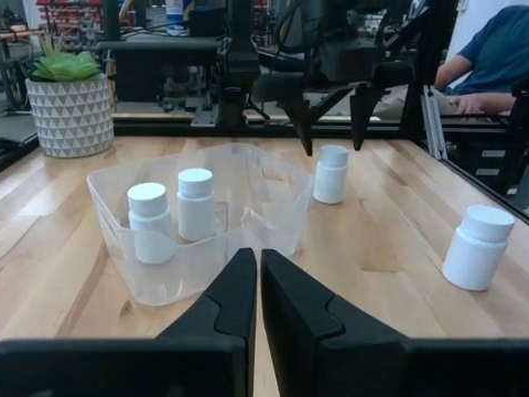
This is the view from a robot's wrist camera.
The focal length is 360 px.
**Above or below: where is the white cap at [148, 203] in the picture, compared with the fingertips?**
above

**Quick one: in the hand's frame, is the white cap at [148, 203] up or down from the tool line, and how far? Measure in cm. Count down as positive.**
5.3

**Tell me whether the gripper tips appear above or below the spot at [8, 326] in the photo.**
above

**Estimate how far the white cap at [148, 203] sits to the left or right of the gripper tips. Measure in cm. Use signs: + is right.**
-7.9

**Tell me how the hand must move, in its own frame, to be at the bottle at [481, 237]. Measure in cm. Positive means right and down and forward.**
(21.2, 7.9, 18.4)

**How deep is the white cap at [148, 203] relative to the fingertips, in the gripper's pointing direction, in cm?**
20.0

